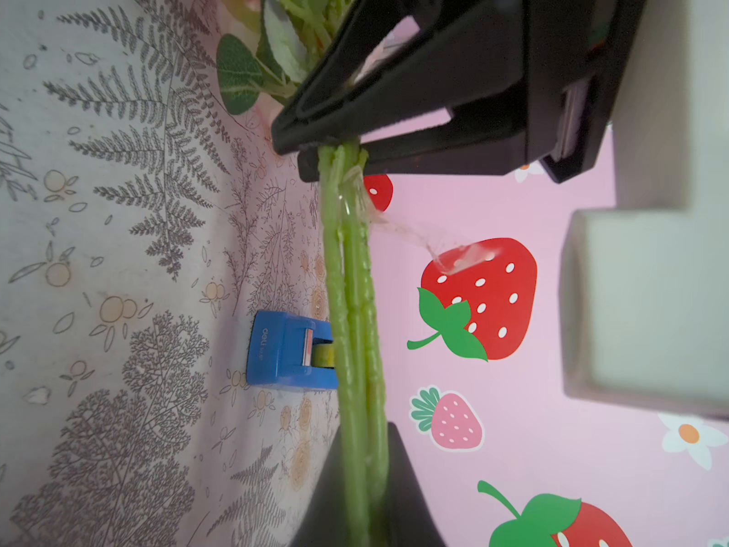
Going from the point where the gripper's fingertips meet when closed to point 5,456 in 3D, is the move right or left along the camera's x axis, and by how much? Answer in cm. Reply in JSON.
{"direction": "left", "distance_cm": 12.3}

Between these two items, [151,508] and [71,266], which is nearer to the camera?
[71,266]

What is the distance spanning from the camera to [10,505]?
10.6cm

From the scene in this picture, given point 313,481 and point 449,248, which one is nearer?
point 313,481

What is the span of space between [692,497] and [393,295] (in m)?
0.40

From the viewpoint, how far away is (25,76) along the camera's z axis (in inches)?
4.46

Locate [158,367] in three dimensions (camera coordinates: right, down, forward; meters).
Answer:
(-0.107, 0.045, 0.160)

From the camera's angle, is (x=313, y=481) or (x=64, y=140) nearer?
(x=64, y=140)

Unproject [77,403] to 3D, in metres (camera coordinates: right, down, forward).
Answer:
(-0.116, 0.049, 0.126)

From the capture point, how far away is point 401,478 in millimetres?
71

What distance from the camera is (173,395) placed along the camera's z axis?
169 millimetres

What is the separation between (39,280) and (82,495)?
8.2cm

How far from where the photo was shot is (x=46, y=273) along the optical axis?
11.7 cm

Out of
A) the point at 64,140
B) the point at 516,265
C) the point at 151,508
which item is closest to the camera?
the point at 64,140

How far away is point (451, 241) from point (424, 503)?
18.29 inches

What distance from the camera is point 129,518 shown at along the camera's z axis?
144mm

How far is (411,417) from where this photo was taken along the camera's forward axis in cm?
43.2

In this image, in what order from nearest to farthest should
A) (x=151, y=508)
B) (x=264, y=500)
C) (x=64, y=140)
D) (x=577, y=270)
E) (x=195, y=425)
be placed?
(x=577, y=270) → (x=64, y=140) → (x=151, y=508) → (x=195, y=425) → (x=264, y=500)

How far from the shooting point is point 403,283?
49.8 centimetres

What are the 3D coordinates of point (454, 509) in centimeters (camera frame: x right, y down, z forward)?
(11.2, 27.5, 38.6)

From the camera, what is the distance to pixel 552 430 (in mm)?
386

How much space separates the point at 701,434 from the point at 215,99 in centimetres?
57.9

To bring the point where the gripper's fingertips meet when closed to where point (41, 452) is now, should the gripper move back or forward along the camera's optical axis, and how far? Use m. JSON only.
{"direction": "forward", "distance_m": 0.019}

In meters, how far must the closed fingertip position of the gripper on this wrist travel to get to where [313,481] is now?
0.28

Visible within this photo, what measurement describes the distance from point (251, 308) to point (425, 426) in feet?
1.00

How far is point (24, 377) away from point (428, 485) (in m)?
0.42

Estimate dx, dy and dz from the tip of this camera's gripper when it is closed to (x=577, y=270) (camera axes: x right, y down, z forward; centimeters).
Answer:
(4.0, -5.0, -3.6)
